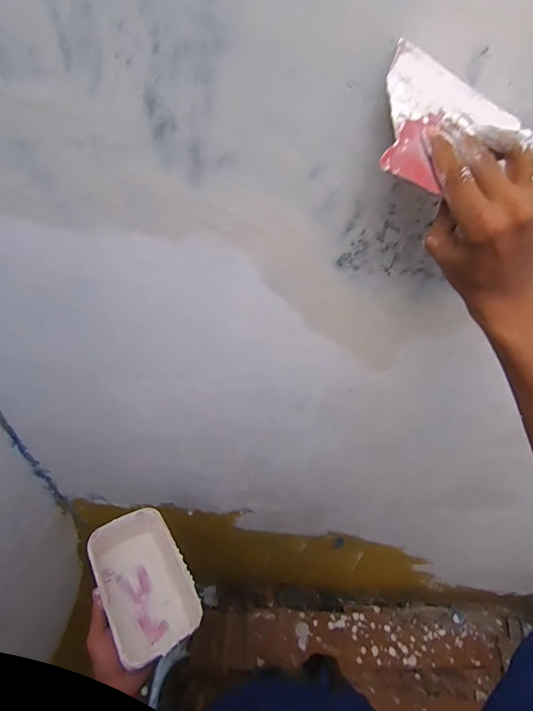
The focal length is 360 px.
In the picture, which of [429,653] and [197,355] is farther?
[429,653]

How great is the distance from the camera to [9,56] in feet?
0.93

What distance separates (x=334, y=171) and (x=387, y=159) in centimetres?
9.3

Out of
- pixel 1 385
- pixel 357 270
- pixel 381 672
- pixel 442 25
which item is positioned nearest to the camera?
pixel 442 25

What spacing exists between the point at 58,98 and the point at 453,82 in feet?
1.05

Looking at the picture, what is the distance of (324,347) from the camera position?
0.49 metres

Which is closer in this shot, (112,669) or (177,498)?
(112,669)

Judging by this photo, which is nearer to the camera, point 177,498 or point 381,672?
point 177,498

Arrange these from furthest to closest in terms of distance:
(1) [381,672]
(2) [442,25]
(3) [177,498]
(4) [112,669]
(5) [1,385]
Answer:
(1) [381,672]
(3) [177,498]
(5) [1,385]
(4) [112,669]
(2) [442,25]

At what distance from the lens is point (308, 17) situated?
26.2cm

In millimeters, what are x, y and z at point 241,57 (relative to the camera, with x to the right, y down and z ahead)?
(-20, -229, 279)

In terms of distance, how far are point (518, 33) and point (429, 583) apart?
1.58 meters

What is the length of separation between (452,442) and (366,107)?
2.027 ft

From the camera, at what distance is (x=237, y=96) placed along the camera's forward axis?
29.7 cm

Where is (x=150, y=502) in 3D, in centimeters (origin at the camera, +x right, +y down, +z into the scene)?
(-27.5, 34.7, 85.8)

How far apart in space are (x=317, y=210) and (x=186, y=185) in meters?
0.13

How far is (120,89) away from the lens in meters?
0.30

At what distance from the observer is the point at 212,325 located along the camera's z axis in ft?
1.52

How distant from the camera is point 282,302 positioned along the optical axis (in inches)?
17.36

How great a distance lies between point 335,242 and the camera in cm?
38.8

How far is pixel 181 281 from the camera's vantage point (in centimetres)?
42.1

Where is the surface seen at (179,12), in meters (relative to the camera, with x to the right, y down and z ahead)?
(-0.063, -0.250, 0.264)

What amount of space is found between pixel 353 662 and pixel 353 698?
3.529 feet
